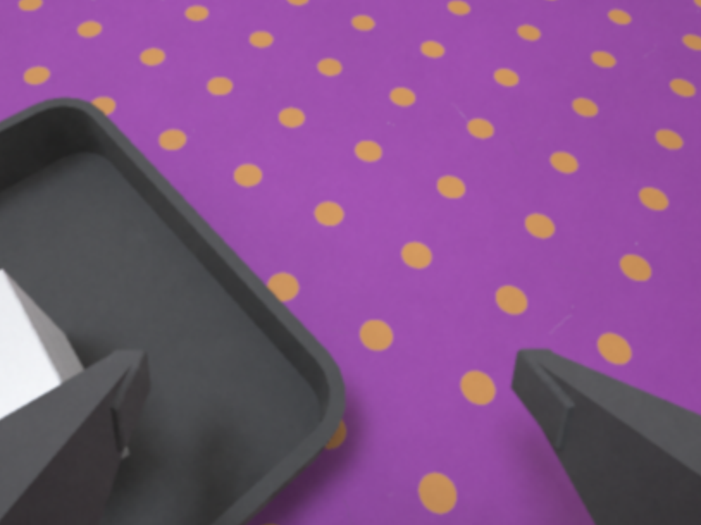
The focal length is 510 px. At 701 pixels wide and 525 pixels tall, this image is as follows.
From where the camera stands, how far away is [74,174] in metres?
0.173

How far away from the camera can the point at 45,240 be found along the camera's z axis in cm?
15.9

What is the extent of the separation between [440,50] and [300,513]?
198 mm

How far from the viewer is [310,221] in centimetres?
18.2

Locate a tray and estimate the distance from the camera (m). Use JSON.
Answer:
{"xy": [100, 291], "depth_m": 0.153}

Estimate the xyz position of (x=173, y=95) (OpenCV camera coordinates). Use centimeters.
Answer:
(-7.3, -6.8, 20.2)

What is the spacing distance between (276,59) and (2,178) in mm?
120

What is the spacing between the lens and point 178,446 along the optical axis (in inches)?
5.33

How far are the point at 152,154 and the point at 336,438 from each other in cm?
12.3

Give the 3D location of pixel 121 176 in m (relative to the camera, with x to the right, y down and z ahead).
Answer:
(-0.083, -0.031, 0.176)

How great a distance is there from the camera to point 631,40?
0.257 meters

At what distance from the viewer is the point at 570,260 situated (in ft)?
0.625

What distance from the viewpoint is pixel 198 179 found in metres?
0.184

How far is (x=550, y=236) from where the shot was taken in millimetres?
194
